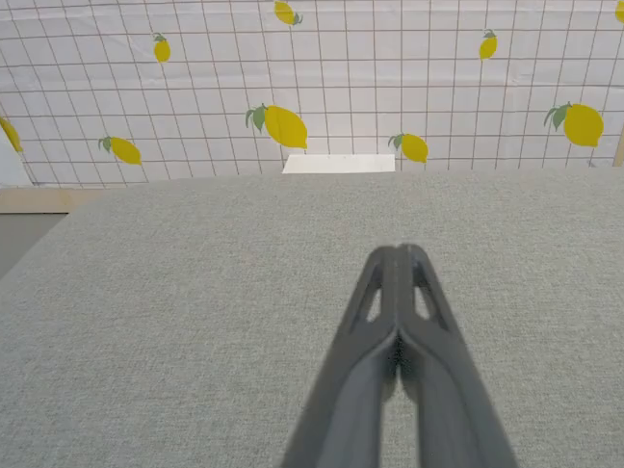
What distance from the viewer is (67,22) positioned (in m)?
0.884

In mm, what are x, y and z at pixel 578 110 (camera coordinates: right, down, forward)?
(508, -239, 833)

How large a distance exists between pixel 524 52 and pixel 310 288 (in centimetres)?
71.5

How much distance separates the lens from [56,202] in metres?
1.135

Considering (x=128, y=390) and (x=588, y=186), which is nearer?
(x=128, y=390)

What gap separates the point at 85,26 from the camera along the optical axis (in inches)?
34.79

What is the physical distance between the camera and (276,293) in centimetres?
30.8

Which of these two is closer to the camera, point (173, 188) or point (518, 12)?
point (173, 188)

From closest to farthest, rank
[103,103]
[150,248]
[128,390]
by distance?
1. [128,390]
2. [150,248]
3. [103,103]

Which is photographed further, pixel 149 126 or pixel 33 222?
pixel 33 222

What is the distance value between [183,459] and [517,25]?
0.828m

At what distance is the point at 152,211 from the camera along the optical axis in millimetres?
433

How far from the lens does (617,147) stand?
2.825ft

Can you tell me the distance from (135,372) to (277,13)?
715mm

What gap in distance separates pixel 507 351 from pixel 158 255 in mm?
257

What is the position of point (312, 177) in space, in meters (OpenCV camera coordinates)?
(0.001, -0.054, 0.451)

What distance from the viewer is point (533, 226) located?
33.2 cm

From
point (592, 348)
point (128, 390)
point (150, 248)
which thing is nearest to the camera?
point (592, 348)

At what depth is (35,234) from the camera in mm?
1118

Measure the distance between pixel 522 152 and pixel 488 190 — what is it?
591 millimetres

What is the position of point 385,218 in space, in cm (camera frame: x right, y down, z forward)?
(5.8, -1.3, 36.6)

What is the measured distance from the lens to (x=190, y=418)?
245 millimetres

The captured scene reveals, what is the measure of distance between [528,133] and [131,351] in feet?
2.737
